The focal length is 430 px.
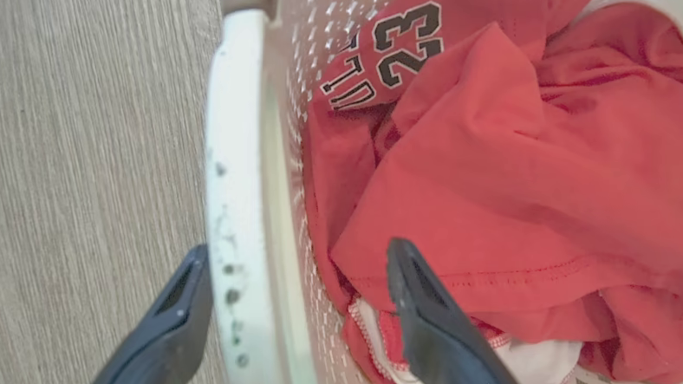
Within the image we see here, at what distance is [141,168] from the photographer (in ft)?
0.73

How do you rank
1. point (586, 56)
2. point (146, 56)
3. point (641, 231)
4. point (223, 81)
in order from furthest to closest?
point (146, 56) → point (586, 56) → point (641, 231) → point (223, 81)

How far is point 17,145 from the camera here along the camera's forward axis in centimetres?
21.4

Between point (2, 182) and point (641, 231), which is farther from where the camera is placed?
point (2, 182)

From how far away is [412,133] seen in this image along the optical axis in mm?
164

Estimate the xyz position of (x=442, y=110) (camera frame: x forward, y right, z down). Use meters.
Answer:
(0.154, 0.036, -0.029)

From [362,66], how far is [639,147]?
120mm

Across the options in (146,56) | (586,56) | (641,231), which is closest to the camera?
(641,231)

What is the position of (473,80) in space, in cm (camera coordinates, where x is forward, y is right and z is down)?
(15.0, 4.6, -3.9)

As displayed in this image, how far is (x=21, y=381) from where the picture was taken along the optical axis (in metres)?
0.22

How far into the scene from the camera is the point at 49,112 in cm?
21.6

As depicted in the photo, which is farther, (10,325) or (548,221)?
(10,325)

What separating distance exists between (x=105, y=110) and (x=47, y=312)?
0.12 m

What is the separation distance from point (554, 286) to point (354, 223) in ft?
0.28

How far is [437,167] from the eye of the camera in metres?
0.16

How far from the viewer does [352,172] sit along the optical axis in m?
0.20

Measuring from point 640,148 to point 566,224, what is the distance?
4.9cm

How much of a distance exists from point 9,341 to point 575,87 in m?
0.32

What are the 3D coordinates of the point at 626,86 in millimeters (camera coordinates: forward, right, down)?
(194, 126, -47)

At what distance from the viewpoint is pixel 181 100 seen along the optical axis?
225 millimetres

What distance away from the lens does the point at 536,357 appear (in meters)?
0.20

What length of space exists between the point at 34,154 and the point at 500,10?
0.24 m

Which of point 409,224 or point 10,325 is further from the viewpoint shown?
point 10,325
